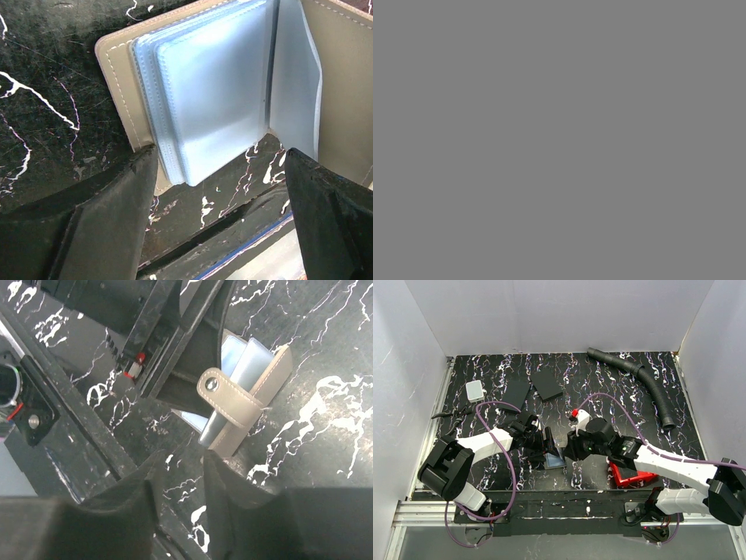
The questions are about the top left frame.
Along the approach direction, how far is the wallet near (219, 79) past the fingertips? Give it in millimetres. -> approximately 16 mm
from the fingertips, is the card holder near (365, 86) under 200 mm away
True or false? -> true
